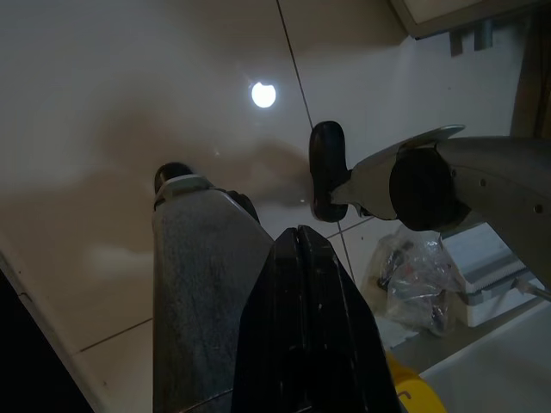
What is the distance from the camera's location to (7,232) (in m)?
0.518

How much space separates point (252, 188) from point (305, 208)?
0.374 feet

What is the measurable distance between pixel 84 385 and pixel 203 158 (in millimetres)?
454

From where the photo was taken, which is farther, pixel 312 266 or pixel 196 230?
pixel 196 230

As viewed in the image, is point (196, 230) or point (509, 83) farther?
point (509, 83)

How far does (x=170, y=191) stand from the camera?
0.307m

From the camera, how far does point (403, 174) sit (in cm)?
35.0

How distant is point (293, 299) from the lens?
73mm

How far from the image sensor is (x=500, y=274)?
2.415 feet

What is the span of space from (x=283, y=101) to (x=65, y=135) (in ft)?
1.171

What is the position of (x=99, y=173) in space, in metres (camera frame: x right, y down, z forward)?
(-0.282, -0.052, 0.543)

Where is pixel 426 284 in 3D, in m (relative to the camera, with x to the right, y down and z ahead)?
(0.304, 0.158, 0.688)

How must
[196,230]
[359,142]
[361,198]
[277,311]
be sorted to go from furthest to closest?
[359,142] > [361,198] > [196,230] > [277,311]

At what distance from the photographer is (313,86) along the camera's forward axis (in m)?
0.624

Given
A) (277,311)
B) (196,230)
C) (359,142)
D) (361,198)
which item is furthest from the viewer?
(359,142)

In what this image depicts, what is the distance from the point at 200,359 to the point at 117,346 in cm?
60.5

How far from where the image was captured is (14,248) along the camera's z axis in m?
0.525

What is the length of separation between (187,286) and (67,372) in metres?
0.622

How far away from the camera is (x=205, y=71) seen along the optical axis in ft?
1.838

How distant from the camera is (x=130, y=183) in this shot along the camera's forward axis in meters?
0.563

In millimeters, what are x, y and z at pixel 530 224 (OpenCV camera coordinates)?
(165, 12, 219)

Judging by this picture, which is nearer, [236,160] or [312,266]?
[312,266]

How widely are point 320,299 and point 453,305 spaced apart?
77.5 cm
